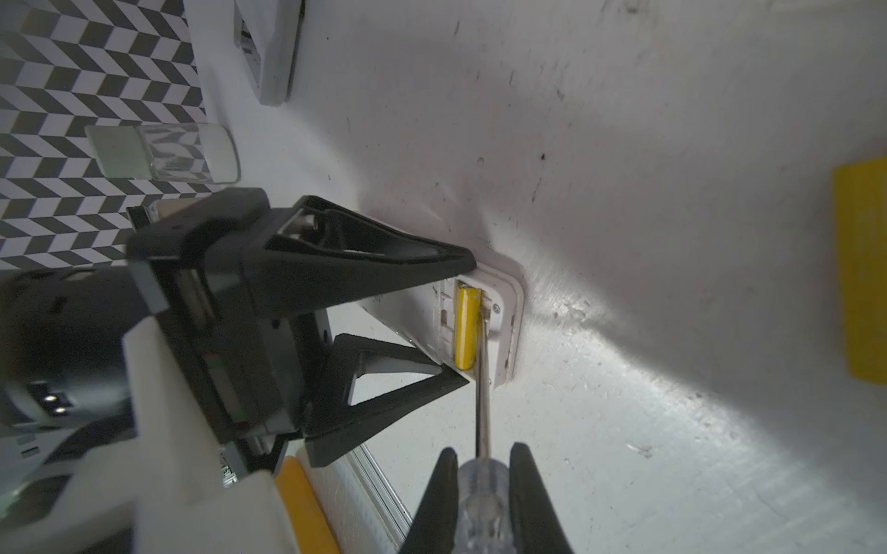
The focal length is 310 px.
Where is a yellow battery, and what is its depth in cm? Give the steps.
Pixel: (469, 297)
Edges: (463, 370), (470, 287)
Span in the image = √((470 - 463)² + (370 - 287)²) = 83 px
Actual span ≈ 4.0 cm
Distance = focal length · actual span / span in the image = 310 · 4.0 / 83 = 14.9 cm
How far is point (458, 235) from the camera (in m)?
0.148
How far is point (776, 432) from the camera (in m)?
0.084
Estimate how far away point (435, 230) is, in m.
0.159
